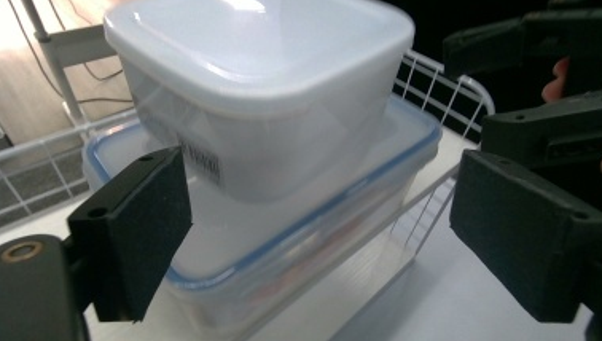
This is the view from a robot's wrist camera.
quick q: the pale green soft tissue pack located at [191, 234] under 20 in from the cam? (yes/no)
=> I can't tell, because I don't see any pale green soft tissue pack.
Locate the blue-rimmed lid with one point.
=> [295, 225]
